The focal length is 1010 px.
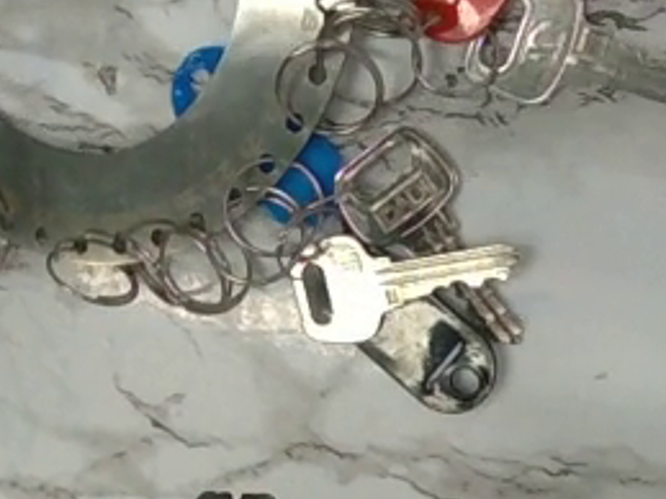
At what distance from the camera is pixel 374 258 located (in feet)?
0.763

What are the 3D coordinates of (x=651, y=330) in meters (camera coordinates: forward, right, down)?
(0.216, 0.067, 0.017)

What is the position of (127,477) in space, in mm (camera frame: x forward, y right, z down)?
(267, -56, 62)

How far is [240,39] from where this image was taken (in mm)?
234

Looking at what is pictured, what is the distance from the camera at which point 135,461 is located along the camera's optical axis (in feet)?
0.870

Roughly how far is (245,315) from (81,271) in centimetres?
4.7

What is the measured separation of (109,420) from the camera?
0.265 meters

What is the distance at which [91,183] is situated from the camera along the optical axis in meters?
0.253

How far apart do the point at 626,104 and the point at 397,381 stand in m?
0.078

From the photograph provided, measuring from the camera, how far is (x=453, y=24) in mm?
216

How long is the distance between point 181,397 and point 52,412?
1.62 inches

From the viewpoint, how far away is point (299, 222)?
0.777ft

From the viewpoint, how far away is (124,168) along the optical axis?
0.818ft

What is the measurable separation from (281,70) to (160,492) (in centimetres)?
11.5

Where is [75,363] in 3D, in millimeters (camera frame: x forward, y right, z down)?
(265, -69, 31)

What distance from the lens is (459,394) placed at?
23.2cm

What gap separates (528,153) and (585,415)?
0.059 meters

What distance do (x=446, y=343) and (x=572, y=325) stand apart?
0.028 meters
